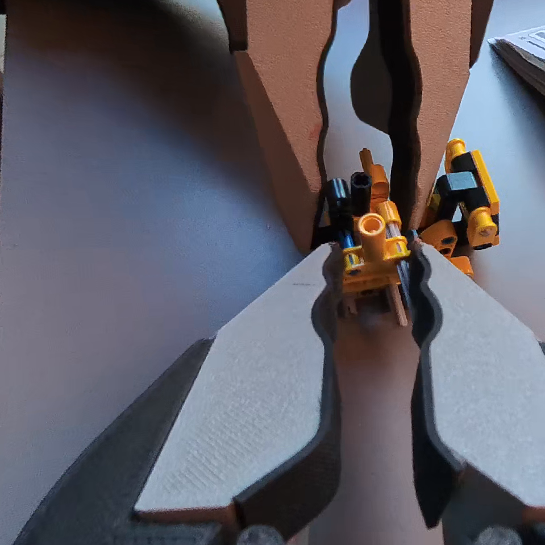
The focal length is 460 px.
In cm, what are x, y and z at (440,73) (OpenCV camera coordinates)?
(5.6, -6.4, 14.3)

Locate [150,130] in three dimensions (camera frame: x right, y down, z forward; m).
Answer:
(-0.052, -0.066, 0.241)

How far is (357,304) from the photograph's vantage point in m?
0.179

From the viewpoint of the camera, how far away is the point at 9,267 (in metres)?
0.214

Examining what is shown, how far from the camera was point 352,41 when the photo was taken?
25.5cm

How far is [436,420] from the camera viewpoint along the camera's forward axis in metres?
0.071

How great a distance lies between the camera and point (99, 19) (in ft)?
0.942

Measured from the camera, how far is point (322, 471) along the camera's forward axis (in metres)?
0.071

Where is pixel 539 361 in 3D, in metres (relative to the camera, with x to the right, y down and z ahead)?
(0.052, 0.018, 0.079)

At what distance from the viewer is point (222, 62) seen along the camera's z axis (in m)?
0.259

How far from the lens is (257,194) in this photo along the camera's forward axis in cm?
21.3

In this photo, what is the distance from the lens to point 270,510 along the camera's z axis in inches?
2.61
